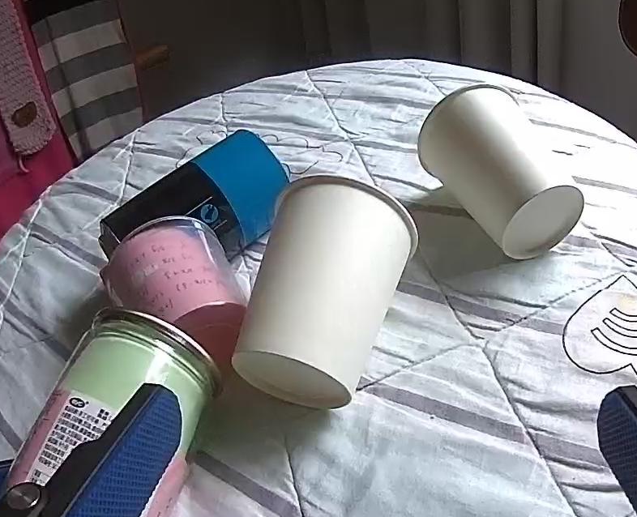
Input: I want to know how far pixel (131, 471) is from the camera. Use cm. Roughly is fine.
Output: 9 cm
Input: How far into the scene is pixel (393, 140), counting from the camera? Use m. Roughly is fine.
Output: 0.38 m
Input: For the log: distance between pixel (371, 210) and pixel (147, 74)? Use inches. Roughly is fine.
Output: 49 in
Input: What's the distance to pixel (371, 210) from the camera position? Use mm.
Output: 221 mm
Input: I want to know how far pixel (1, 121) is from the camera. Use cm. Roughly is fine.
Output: 90 cm
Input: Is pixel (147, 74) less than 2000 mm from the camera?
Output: Yes
